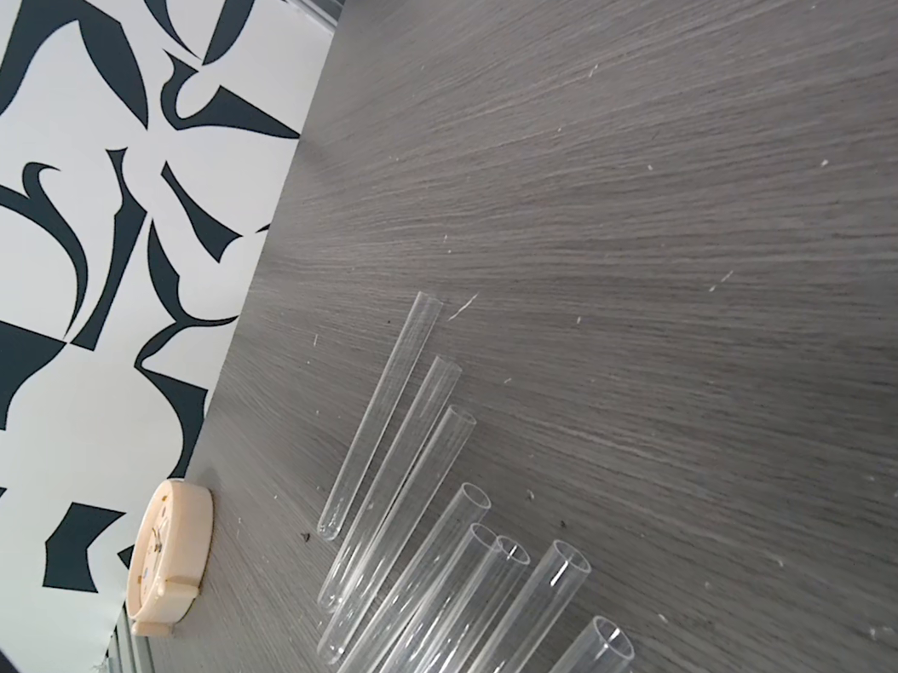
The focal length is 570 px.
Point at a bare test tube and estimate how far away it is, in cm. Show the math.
Position in the image: (427, 306)
Edge pixels: (323, 537), (431, 296)
Size in pixels = sqrt((431 - 323)**2 + (537 - 296)**2) = 264 px
True size ~ 16.2 cm
Depth = focal length * true size / size in pixels = 570 * 16.2 / 264 = 35.0 cm
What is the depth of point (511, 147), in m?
0.324
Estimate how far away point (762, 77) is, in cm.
20.5
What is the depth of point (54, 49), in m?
0.591
